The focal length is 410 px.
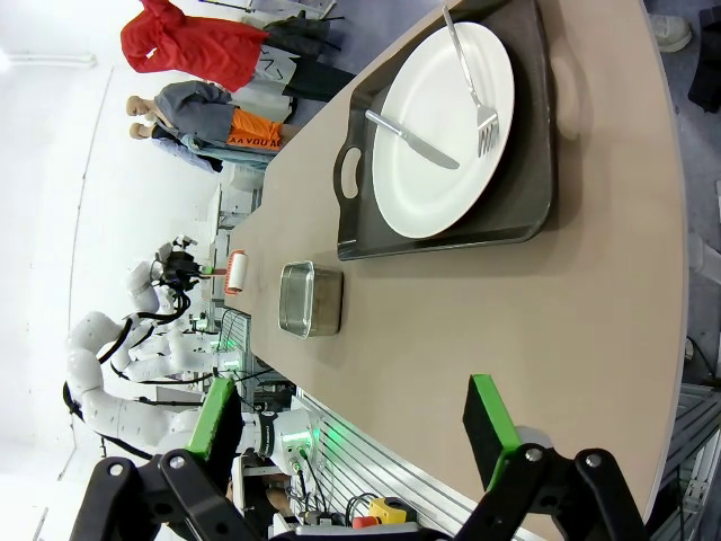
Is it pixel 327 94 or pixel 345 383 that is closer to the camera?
pixel 345 383

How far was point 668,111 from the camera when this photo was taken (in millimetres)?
212

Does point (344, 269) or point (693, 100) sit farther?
point (693, 100)

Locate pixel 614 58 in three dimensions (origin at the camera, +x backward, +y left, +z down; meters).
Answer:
(-0.251, -0.205, -0.178)

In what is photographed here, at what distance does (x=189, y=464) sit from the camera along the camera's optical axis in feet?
0.293

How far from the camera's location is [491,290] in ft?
1.223

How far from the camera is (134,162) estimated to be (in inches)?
170.73

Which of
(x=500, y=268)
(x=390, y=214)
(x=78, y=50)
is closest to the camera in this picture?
(x=500, y=268)

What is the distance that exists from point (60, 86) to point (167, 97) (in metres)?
2.913

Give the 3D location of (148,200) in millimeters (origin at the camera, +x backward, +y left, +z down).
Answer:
(-4432, 2590, -939)

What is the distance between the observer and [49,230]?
3745 millimetres

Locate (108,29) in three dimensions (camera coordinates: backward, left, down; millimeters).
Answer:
(-3637, 3100, -3036)

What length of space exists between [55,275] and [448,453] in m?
4.968

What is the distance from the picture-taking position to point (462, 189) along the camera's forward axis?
1.286ft

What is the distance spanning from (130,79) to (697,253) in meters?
5.788

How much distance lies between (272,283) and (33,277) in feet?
14.359

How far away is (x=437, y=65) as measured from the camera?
1.461 ft

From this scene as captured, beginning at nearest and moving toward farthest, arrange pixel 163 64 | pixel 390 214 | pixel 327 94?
pixel 390 214
pixel 163 64
pixel 327 94

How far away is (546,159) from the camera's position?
0.304m

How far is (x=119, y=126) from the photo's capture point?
4222 millimetres

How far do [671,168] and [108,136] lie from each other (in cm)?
541.6

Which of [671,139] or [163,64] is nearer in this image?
[671,139]

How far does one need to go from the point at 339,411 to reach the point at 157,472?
0.567 meters
